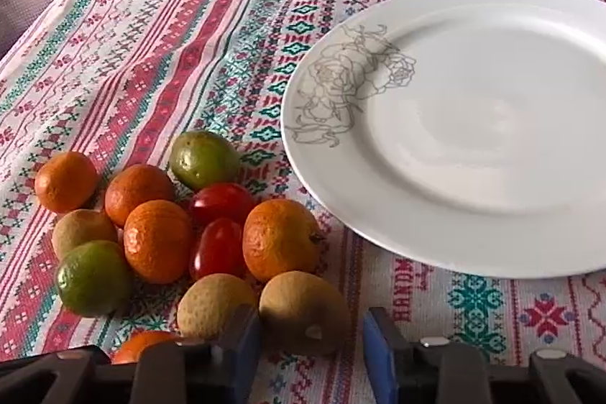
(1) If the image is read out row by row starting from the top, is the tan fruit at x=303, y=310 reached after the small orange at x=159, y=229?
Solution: yes
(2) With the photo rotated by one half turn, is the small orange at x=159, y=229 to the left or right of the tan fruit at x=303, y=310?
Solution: right
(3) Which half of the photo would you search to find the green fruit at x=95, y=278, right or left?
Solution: left
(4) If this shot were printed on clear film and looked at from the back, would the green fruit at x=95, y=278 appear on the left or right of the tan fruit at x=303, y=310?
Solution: right
